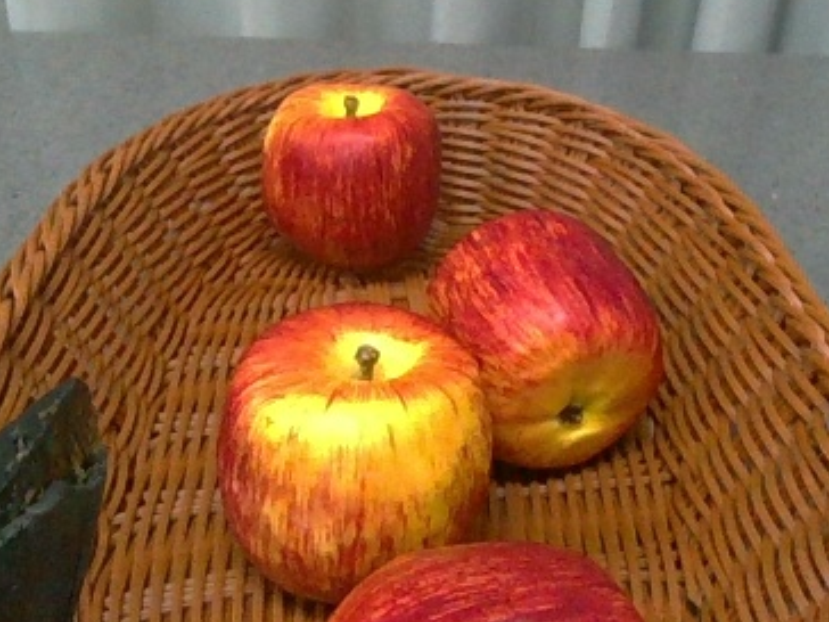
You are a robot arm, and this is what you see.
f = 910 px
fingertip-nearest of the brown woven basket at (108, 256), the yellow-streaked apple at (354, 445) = the yellow-streaked apple
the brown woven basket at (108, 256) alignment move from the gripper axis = 101 mm to the left / 102 mm down
